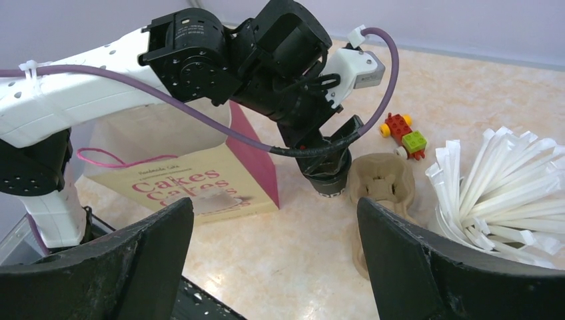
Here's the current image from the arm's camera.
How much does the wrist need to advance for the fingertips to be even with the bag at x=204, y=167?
169 millimetres

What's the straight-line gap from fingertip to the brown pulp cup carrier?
428 millimetres

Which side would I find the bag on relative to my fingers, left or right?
left

